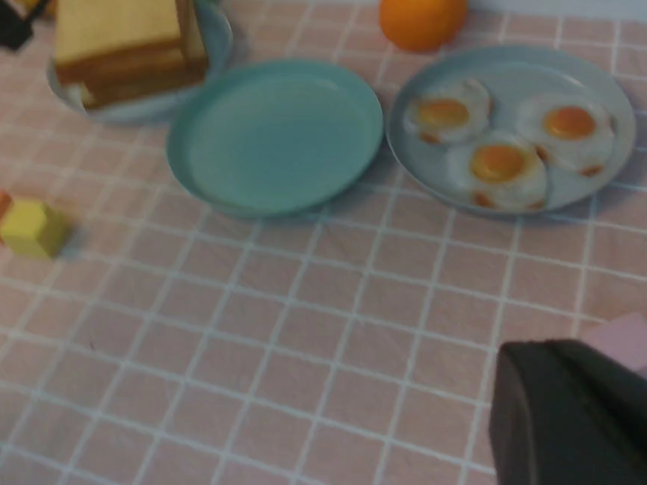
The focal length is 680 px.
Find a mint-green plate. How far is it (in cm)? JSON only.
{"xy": [275, 136], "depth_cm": 59.7}
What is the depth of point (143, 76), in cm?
61.5
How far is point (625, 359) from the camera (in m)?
0.402
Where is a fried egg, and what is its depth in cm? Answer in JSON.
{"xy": [564, 123], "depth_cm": 54.6}
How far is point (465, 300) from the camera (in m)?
0.478
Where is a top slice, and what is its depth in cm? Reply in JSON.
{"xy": [122, 16], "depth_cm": 61.1}
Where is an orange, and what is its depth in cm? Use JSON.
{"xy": [424, 7], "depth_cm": 60.2}
